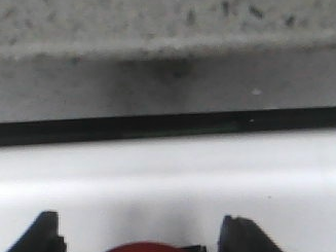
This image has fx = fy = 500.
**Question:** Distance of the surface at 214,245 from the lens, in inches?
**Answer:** about 7.0 in

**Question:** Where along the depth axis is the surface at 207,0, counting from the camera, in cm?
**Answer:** about 9.7 cm

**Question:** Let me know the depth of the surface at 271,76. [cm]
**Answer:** about 11.0 cm

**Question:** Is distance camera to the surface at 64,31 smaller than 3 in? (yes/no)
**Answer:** no

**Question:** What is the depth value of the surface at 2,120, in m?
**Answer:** about 0.133 m

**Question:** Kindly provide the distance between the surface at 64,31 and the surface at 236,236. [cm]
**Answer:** about 5.8 cm

